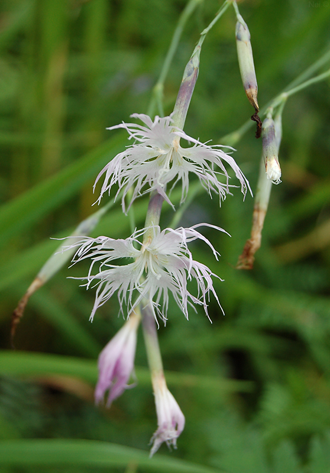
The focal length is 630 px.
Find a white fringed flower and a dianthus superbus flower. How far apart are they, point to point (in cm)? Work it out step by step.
White fringed flower: pixel (165, 162), depth ≈ 16.8 cm
Dianthus superbus flower: pixel (148, 269), depth ≈ 17.8 cm
Gap across the image ≈ 3.0 cm
Depth gap = 17.8 - 16.8 = 1.0 cm
Total distance = sqrt(gap across the image^2 + depth gap^2) = sqrt(3.0^2 + 1.0^2) = 3.2 cm
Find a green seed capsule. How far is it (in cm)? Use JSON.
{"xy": [246, 62], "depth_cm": 17.6}
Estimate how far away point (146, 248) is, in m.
0.168
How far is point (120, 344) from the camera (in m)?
0.183
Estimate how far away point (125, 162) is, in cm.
17.2
